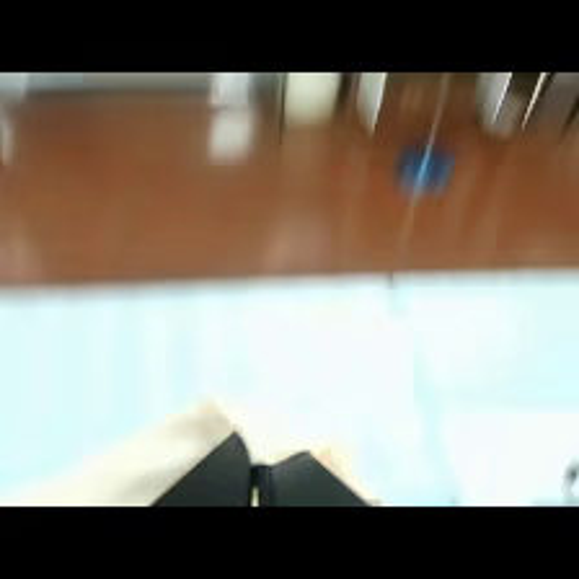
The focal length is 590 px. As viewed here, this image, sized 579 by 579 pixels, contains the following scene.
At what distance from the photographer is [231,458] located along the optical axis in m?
0.160

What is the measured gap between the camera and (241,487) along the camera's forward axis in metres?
0.148

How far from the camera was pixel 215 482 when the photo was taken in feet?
0.471
